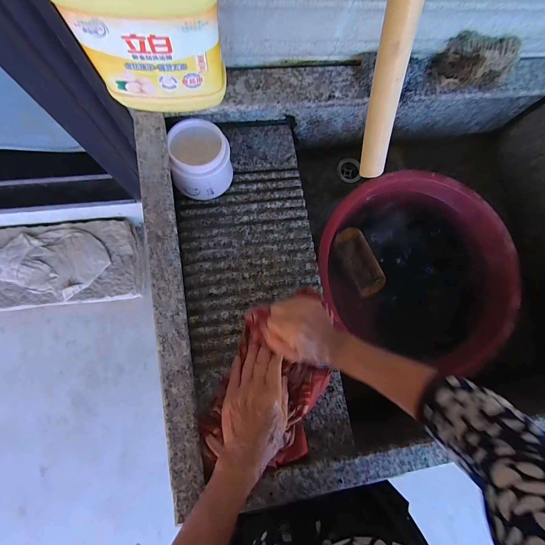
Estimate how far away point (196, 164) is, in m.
0.409
